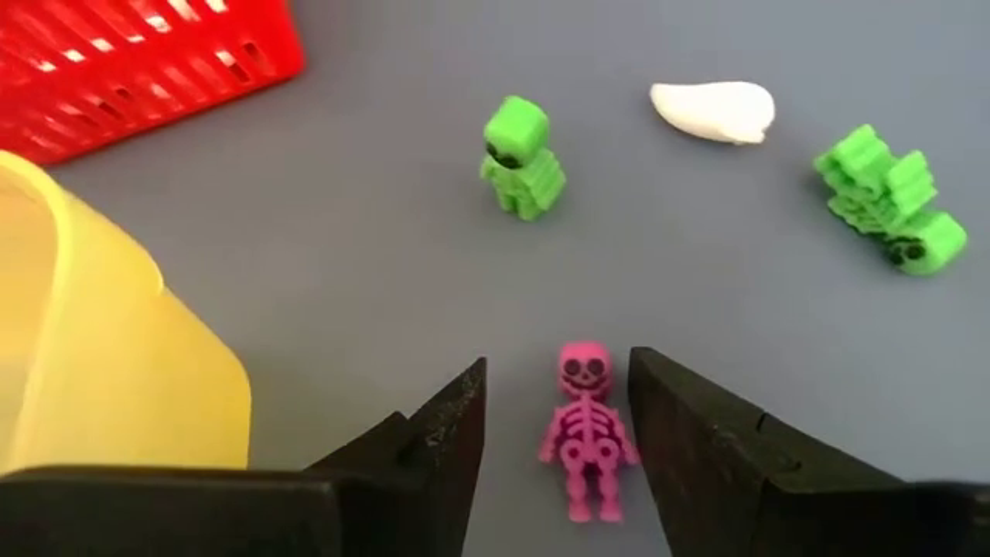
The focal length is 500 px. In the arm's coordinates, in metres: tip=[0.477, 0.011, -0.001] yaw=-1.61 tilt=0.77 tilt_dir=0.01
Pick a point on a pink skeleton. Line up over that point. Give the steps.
Pink skeleton: at (587, 430)
Going straight down, the gripper lands at: (545, 375)
Gap right in the image ≈ 0.008 m
Gap up in the image ≈ -0.014 m
Image right, in the arm's axes = (cos(yaw), sin(yaw)) = (cos(-1.61), sin(-1.61)) = (-0.039, -0.999)
Image up, in the arm's axes = (-sin(yaw), cos(yaw)) = (0.999, -0.039)
Move = gap right · image right + gap up · image up = 0.008 · (-0.039, -0.999) + (-0.014) · (0.999, -0.039) = (-0.014, -0.007) m
Target = tip + move = (0.477, 0.011) + (-0.014, -0.007) = (0.463, 0.004) m
Distance to move = √((-0.014)² + (-0.007)²) = 0.016 m
Lined up already (within 0.02 m)? 0.016 < 0.02, so yes
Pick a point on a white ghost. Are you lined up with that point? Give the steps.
White ghost: at (710, 112)
Going straight down, the gripper lands at: (545, 375)
Gap right in the image ≈ 0.043 m
Gap up in the image ≈ 0.062 m
Image right, in the arm's axes = (cos(yaw), sin(yaw)) = (cos(-1.61), sin(-1.61)) = (-0.039, -0.999)
Image up, in the arm's axes = (-sin(yaw), cos(yaw)) = (0.999, -0.039)
Move = gap right · image right + gap up · image up = 0.043 · (-0.039, -0.999) + 0.062 · (0.999, -0.039) = (0.060, -0.045) m
Target = tip + move = (0.477, 0.011) + (0.060, -0.045) = (0.537, -0.034) m
Distance to move = √(0.060² + (-0.045)²) = 0.075 m
Lined up (within 0.02 m)? 0.075 ≥ 0.02, so no
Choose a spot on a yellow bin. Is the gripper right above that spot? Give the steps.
Yellow bin: at (93, 356)
Going straight down, the gripper lands at: (545, 375)
Gap right in the image ≈ -0.062 m
Gap up in the image ≈ -0.009 m (as if seen from straight overhead; perspective puts the point's pixel above the landing spot)
Image right, in the arm's axes = (cos(yaw), sin(yaw)) = (cos(-1.61), sin(-1.61)) = (-0.039, -0.999)
Image up, in the arm's axes = (-sin(yaw), cos(yaw)) = (0.999, -0.039)
Move = gap right · image right + gap up · image up = -0.062 · (-0.039, -0.999) + (-0.009) · (0.999, -0.039) = (-0.007, 0.062) m
Target = tip + move = (0.477, 0.011) + (-0.007, 0.062) = (0.470, 0.073) m
Distance to move = √((-0.007)² + 0.062²) = 0.062 m
Lined up (within 0.02 m)? 0.062 ≥ 0.02, so no
